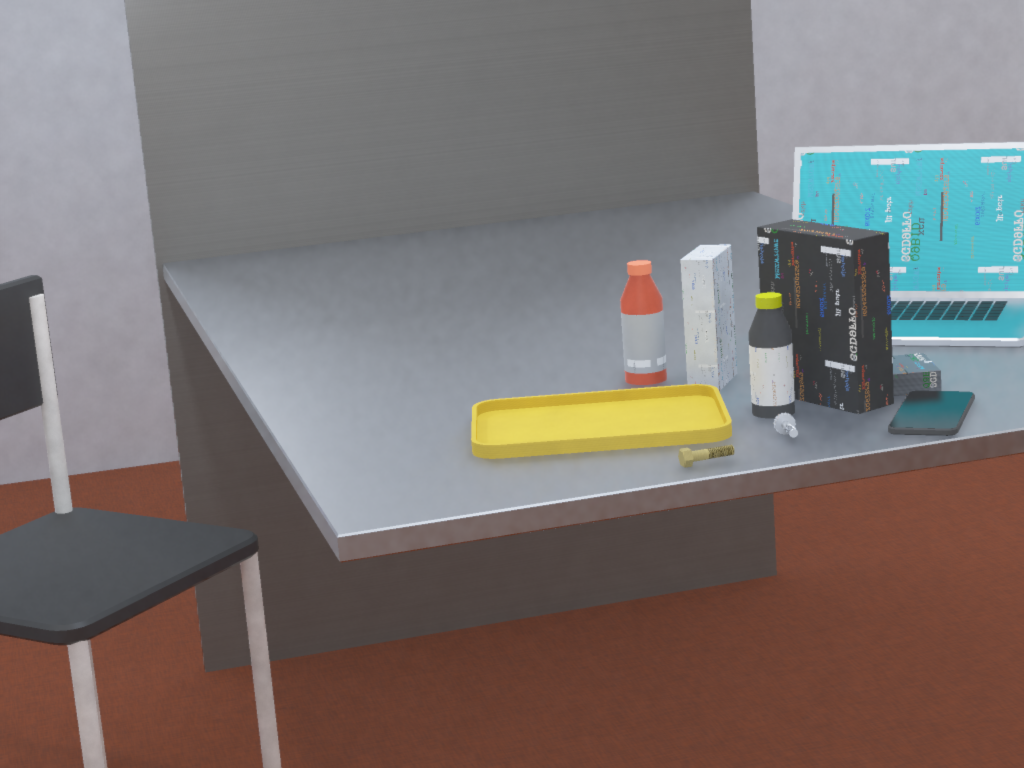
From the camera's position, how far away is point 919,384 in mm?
2445

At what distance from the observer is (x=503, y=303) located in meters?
3.123

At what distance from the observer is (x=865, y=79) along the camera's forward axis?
18.036 feet

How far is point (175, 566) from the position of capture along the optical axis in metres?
3.042

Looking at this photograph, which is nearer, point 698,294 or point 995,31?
point 698,294

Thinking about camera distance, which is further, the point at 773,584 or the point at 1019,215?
the point at 773,584

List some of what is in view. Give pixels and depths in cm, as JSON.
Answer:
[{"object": "bolt", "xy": [785, 424], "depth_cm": 230.9}, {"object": "bottle", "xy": [643, 327], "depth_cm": 256.9}]

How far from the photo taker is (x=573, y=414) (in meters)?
2.466

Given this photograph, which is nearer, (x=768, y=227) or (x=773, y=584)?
(x=768, y=227)

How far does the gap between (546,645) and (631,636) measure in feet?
0.530

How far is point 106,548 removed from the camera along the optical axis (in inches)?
124.01

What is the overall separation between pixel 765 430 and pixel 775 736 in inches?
46.65

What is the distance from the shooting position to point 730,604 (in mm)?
4000

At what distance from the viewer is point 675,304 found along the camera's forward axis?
3026mm

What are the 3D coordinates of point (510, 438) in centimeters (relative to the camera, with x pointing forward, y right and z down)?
(238.5, -0.2, 6.3)

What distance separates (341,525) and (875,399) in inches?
26.38

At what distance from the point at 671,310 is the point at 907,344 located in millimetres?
426

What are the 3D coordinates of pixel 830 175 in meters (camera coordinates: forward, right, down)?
(2.951, 0.457, -0.299)
